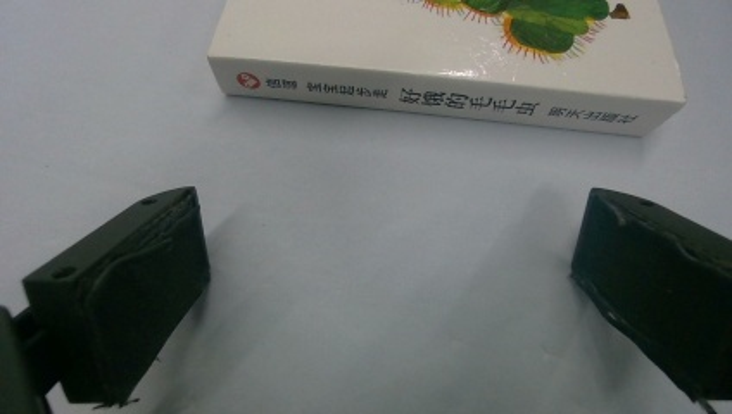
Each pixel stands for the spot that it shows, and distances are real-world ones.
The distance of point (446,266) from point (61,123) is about 11.9 cm.
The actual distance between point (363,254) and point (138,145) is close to 7.3 cm.
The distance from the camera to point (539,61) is 10.2 cm.
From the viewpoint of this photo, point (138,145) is 10.8 cm away.
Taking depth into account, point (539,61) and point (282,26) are 7.2 cm apart.
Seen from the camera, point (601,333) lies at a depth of 9.1 cm.
